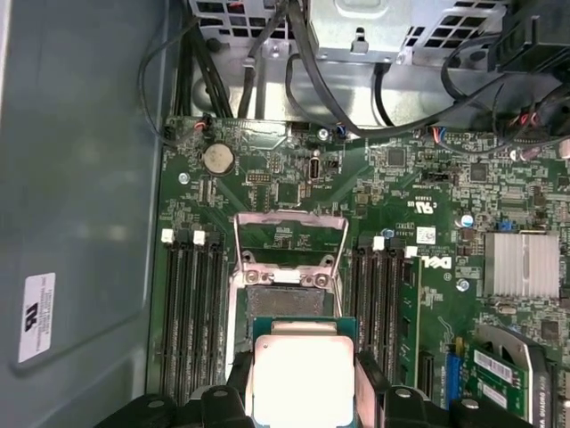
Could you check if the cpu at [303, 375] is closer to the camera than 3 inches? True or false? False.
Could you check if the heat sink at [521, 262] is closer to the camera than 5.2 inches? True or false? False.
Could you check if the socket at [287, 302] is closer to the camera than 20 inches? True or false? True.
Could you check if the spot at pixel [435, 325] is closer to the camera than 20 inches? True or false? True.
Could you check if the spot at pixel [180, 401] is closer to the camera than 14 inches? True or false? True.
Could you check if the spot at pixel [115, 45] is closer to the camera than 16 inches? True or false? True.
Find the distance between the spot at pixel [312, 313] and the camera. ~9.3 inches.
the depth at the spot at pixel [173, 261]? ~9.3 inches.
